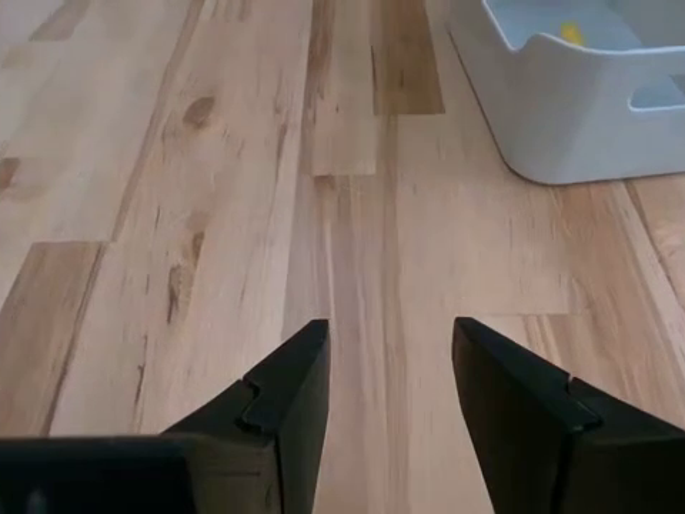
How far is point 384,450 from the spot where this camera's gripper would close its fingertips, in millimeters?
81

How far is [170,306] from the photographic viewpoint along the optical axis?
21.0cm

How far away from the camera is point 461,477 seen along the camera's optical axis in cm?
16.3

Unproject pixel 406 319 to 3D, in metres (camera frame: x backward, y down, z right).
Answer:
(-0.201, 0.027, 0.028)

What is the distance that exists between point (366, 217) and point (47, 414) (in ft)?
0.531

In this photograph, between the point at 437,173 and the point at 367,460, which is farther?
the point at 437,173

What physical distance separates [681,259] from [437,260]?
115 mm

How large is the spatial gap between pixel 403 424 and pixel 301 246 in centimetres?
9.7

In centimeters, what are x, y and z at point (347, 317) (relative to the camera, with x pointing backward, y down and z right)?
(-20.3, 2.7, 0.2)

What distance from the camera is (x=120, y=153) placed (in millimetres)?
272

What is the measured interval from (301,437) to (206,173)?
0.694 feet

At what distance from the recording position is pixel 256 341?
0.198 metres

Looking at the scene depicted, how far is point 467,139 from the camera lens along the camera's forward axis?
0.871 feet

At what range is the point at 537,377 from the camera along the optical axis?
72 mm

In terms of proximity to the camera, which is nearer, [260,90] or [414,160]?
[414,160]

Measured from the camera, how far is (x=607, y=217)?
8.97 inches

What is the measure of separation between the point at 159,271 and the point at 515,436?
0.190 m

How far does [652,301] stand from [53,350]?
0.264m

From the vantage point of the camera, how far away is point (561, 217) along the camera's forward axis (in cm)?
22.9

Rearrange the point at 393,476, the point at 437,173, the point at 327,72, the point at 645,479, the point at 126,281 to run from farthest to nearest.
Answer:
the point at 327,72 → the point at 437,173 → the point at 126,281 → the point at 393,476 → the point at 645,479

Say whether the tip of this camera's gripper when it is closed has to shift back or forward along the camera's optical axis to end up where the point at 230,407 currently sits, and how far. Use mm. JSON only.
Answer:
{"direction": "back", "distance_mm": 44}

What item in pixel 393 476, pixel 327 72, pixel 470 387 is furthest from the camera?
pixel 327 72

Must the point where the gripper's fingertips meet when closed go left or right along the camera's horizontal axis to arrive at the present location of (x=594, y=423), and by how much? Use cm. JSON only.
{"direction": "right", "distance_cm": 2.0}

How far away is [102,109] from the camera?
0.976 ft

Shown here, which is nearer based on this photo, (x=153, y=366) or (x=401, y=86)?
(x=153, y=366)

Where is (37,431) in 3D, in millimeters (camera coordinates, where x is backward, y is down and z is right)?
(-180, 68, -119)

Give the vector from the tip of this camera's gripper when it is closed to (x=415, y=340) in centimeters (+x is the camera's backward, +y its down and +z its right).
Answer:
(-8.6, 1.7, 1.8)
